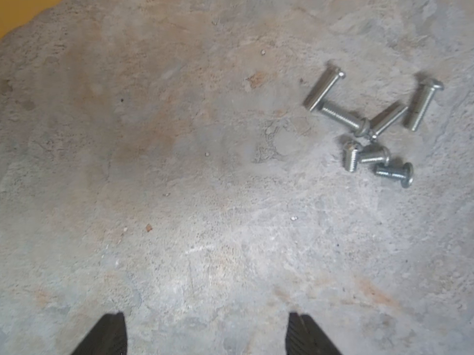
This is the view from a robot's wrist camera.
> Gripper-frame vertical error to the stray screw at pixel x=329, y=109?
Up: 3.2 centimeters
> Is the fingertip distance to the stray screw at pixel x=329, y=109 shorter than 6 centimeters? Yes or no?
No
